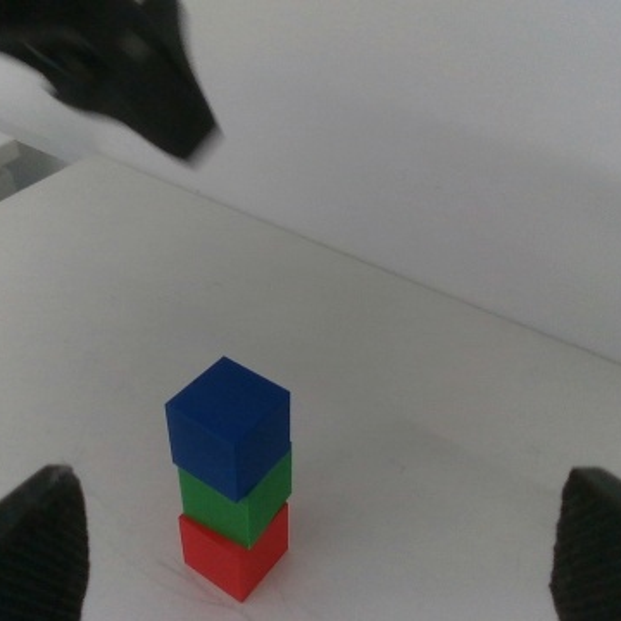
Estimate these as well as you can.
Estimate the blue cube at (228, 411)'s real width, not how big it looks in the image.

Probably around 71 millimetres.

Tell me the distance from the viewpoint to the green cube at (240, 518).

Looks like 449 millimetres.

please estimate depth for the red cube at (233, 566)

It's 481 millimetres away.

